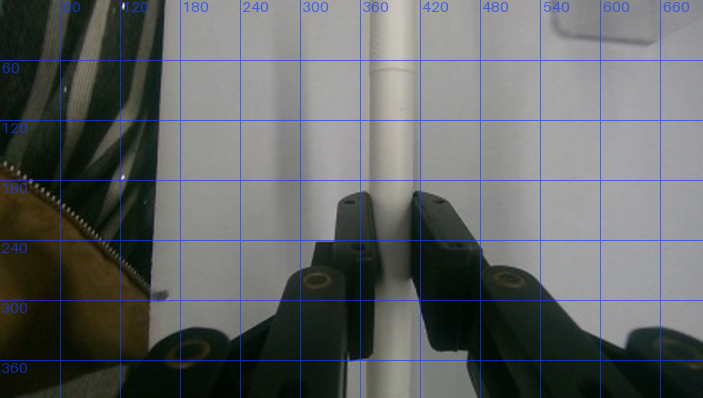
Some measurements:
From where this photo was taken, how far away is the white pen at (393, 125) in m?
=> 0.092
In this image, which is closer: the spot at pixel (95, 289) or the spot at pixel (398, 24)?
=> spot at pixel (398, 24)
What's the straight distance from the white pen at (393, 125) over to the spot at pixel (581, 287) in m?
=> 0.141
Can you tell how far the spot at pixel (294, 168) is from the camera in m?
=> 0.157
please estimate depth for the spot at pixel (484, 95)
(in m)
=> 0.172
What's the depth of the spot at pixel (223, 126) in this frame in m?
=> 0.154
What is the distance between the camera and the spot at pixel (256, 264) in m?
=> 0.151
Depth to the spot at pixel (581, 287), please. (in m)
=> 0.171
